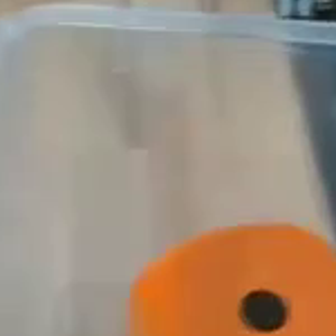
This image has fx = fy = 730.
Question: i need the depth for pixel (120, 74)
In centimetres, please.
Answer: Around 27.3 centimetres.

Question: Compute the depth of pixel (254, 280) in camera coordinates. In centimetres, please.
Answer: Around 26.7 centimetres.

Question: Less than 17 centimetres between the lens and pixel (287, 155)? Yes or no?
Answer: No.

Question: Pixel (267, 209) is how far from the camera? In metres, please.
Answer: Around 0.395 metres.

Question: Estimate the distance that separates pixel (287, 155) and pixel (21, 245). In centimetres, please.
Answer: Around 15.9 centimetres.

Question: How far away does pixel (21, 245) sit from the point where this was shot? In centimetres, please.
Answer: Around 36.6 centimetres.

